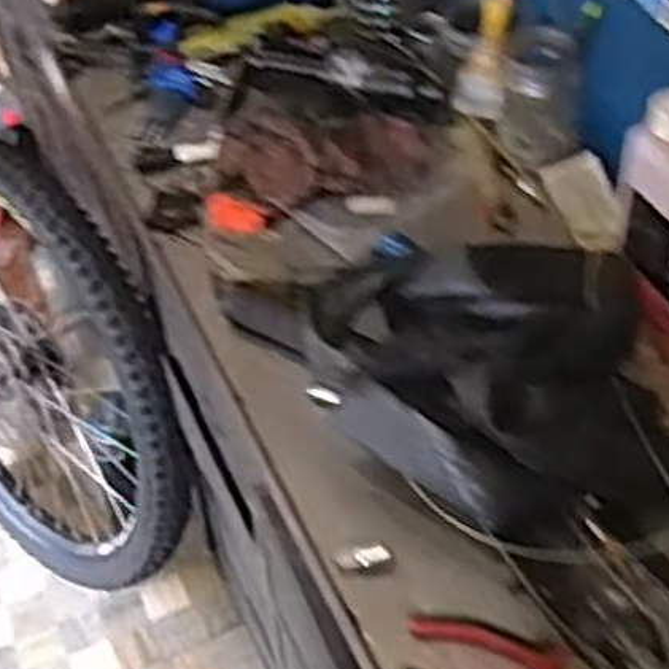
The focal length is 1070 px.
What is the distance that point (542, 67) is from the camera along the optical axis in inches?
38.03

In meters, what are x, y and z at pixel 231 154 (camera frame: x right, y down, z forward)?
(-0.097, -0.171, 1.021)

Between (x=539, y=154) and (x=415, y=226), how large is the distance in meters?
0.14

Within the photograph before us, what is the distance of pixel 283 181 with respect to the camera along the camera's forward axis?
38.08 inches

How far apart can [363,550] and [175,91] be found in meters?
0.58

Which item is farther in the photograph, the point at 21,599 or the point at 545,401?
the point at 21,599

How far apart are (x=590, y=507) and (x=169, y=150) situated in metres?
0.54

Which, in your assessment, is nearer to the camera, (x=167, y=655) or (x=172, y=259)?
(x=172, y=259)

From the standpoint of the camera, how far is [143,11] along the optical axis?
1203 millimetres

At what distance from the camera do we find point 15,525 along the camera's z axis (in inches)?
66.93

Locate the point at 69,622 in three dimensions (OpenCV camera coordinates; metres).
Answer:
(-0.404, 0.440, 1.658)

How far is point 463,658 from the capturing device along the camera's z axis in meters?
0.69

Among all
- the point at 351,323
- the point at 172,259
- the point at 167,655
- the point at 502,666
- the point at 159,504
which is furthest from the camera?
the point at 167,655

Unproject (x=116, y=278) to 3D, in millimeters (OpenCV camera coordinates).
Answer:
(-259, -66, 1292)

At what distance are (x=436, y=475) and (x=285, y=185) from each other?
0.36 m

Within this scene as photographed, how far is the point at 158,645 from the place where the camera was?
1631 millimetres

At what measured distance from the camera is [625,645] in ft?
2.14

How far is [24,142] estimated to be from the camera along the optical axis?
2133 millimetres

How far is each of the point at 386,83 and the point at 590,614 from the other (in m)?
0.56

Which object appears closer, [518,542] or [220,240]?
[518,542]

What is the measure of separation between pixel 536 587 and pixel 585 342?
17.9cm

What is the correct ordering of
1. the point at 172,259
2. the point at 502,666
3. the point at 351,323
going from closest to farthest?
the point at 502,666 → the point at 351,323 → the point at 172,259

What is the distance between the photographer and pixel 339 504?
2.475 feet
